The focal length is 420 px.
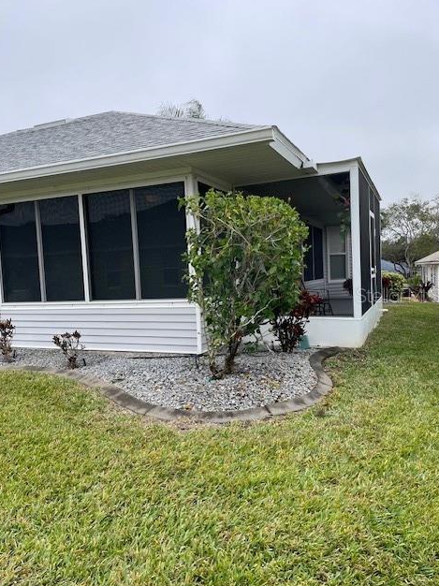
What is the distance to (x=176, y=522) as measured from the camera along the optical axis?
2338mm

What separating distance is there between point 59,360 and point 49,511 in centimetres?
405

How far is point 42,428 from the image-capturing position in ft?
11.6

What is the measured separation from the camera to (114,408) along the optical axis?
4160 mm

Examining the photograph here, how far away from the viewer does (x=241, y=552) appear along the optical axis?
2113mm

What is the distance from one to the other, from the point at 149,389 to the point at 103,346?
245cm

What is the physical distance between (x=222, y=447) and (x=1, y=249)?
19.4 ft

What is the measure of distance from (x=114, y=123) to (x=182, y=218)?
9.85ft

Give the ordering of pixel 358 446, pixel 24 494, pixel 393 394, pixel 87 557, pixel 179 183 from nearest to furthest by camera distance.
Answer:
pixel 87 557, pixel 24 494, pixel 358 446, pixel 393 394, pixel 179 183

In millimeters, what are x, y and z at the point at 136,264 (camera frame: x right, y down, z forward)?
(-1244, -426, 6308)

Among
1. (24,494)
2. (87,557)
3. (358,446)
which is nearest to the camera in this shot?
(87,557)

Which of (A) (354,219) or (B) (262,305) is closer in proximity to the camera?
(B) (262,305)

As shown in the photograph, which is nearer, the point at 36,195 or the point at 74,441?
the point at 74,441

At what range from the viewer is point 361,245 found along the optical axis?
6.97 metres

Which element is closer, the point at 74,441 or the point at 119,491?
the point at 119,491

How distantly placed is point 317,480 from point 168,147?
408cm

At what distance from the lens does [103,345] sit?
6.76 meters

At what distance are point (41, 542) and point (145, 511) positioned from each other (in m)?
0.55

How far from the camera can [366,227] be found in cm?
777

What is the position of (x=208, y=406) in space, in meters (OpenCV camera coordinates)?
(-0.11, 1.10, 4.07)

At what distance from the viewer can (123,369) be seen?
216 inches

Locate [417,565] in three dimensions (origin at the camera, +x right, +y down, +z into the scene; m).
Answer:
(0.97, 1.33, 2.05)

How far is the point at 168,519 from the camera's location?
236cm
